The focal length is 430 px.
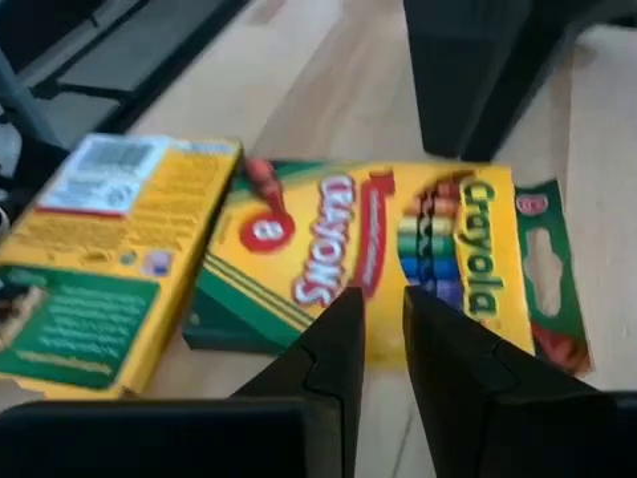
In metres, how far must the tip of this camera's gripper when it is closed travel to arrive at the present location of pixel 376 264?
0.02

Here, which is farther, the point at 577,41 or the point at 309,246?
the point at 577,41

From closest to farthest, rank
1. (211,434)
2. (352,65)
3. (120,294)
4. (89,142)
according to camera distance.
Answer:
(211,434) → (120,294) → (89,142) → (352,65)

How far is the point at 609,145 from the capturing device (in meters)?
0.16

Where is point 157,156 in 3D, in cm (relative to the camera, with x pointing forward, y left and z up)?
(17.6, 6.3, 3.3)

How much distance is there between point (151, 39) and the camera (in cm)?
184.1

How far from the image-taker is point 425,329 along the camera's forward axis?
91 millimetres

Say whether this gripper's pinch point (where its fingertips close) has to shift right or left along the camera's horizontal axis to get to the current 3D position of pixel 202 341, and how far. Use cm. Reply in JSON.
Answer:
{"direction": "left", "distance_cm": 5.1}

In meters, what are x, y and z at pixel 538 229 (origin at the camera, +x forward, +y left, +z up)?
(0.137, -0.072, 0.003)

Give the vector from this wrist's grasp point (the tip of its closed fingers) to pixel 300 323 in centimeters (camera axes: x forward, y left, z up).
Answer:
(1.2, 2.3, -0.5)

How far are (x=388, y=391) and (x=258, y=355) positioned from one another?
0.04 meters

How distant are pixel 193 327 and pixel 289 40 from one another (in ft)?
0.56

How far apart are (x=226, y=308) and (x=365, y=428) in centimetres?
5.0

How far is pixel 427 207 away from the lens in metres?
0.14

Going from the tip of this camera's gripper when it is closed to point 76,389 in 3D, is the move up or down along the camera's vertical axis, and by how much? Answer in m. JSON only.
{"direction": "down", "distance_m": 0.022}

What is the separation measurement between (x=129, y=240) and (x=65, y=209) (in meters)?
0.03

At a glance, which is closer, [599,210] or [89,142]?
[599,210]

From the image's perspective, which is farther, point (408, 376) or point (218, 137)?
point (218, 137)

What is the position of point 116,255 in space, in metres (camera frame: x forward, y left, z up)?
(0.146, 0.066, -0.005)

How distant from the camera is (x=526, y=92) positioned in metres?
0.14

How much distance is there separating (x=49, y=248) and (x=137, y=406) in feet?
0.46

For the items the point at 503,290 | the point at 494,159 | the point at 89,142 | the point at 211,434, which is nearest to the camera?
the point at 211,434

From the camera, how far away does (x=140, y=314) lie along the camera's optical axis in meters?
0.13

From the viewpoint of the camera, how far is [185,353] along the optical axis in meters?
0.13

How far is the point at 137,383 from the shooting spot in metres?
0.12

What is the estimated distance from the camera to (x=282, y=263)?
132mm
